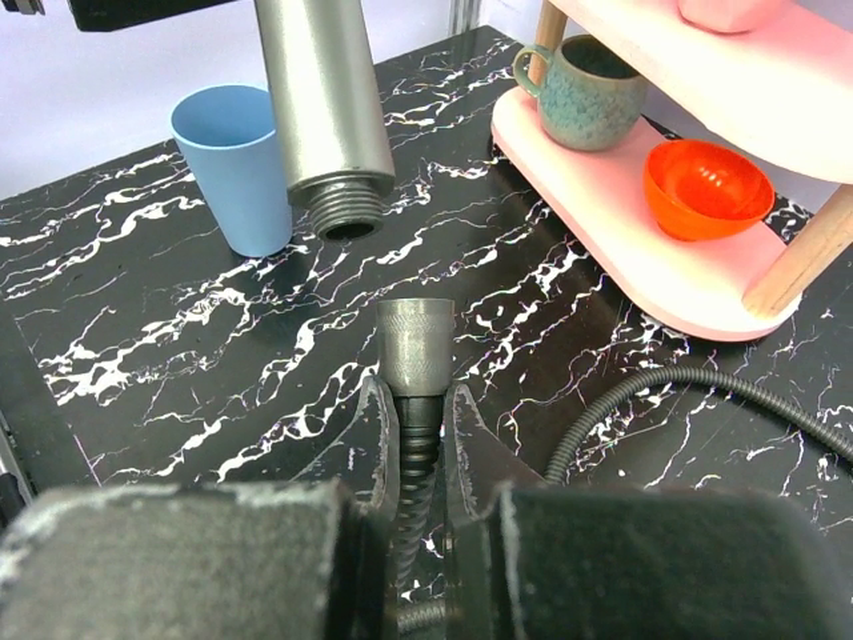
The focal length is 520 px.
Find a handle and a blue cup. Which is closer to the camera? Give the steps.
Handle: pixel (535, 50), depth ~ 55.1 cm
Blue cup: pixel (223, 126), depth ~ 43.4 cm
Comparison: 43.4 < 55.1
Closer to the camera: blue cup
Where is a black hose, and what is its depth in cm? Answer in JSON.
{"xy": [649, 379], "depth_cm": 41.9}
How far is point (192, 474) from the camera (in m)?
0.36
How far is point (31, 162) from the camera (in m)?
0.53
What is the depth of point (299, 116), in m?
0.14
